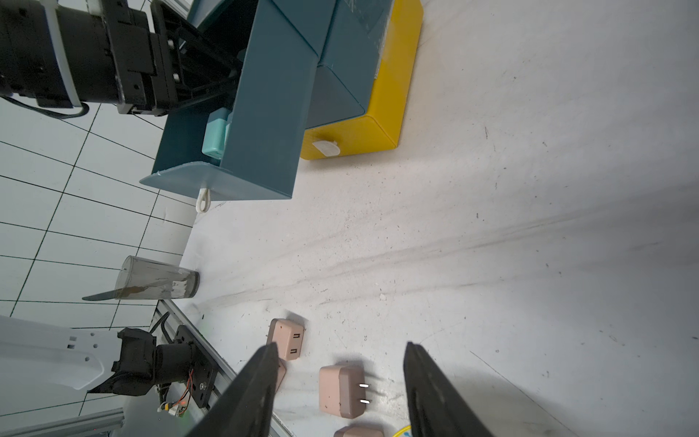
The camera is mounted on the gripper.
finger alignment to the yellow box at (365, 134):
2.8cm right and 3.9cm up
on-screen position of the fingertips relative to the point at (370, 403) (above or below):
above
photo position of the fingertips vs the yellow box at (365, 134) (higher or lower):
lower
